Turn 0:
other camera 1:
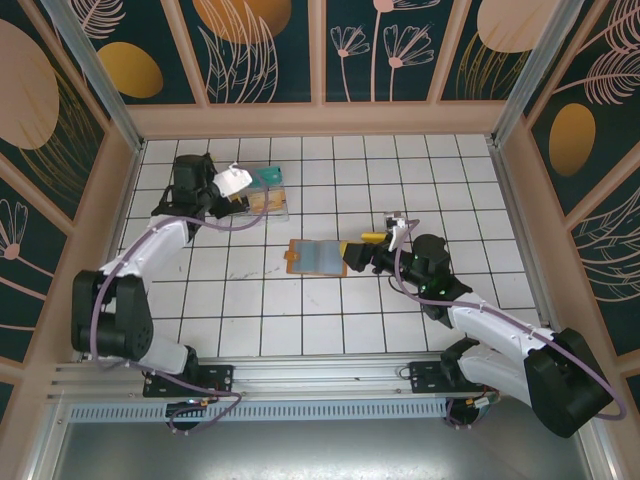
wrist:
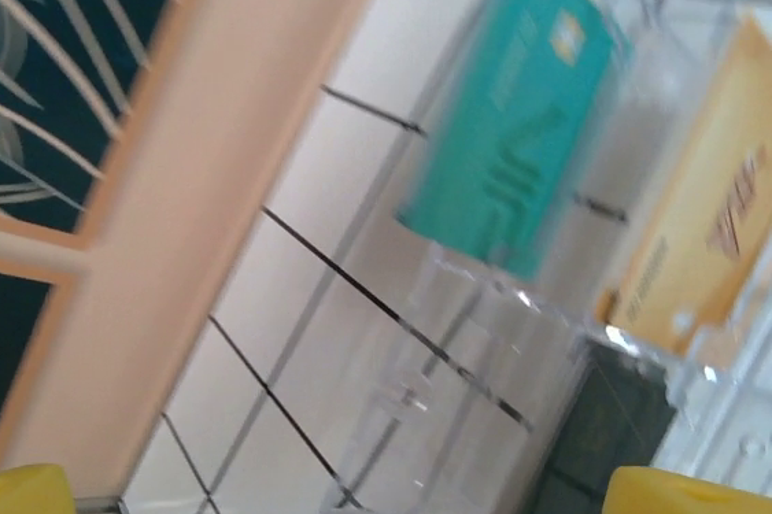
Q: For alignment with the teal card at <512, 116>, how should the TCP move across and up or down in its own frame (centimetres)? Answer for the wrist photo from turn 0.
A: You'd go 5.5cm right and 4.8cm up.
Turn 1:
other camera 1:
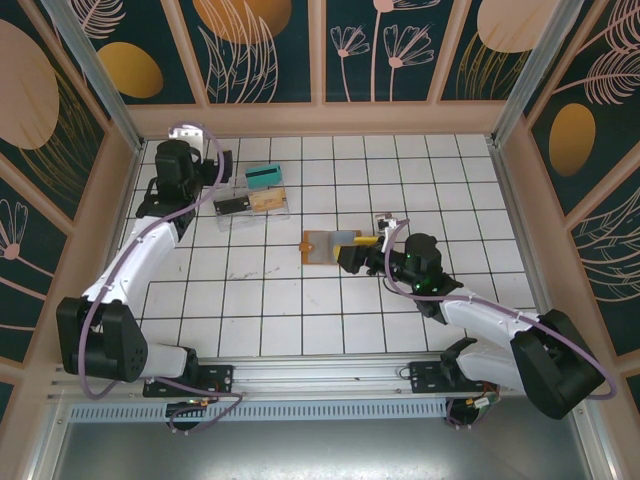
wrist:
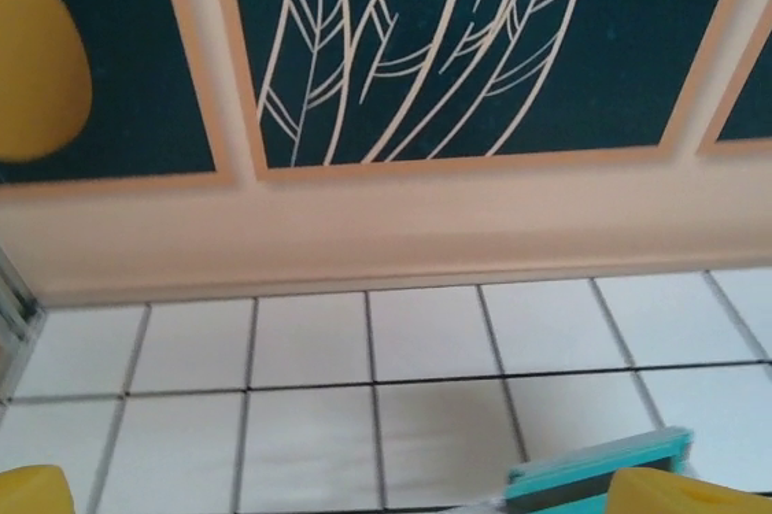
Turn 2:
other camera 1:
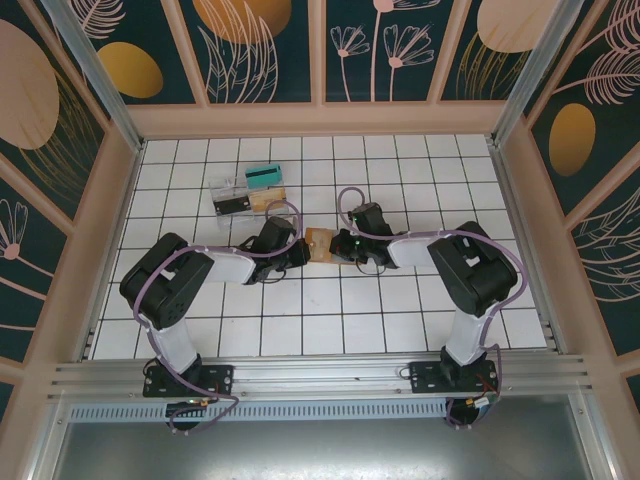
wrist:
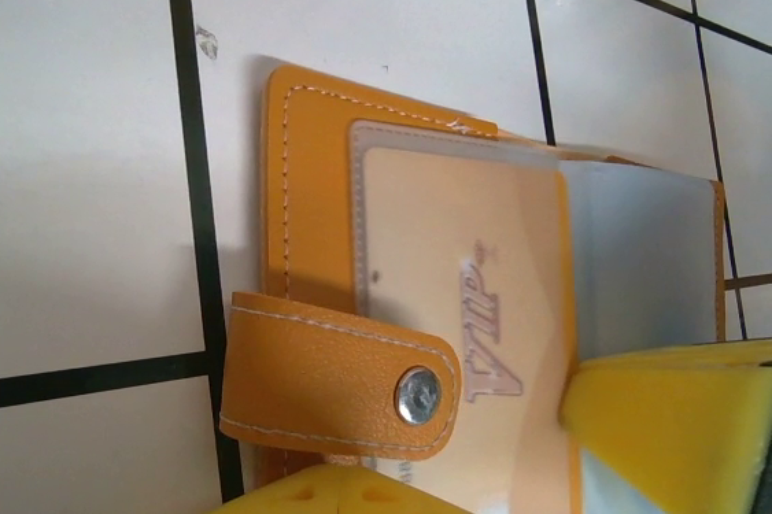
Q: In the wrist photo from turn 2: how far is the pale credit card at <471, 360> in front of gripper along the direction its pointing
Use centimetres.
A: 2.3cm forward.
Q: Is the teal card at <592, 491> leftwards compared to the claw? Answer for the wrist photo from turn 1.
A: no
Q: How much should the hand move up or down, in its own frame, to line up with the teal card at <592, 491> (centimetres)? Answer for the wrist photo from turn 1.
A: Looks like 12.0cm down.
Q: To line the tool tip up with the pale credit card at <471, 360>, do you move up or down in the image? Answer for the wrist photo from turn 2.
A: Up, in the camera frame.
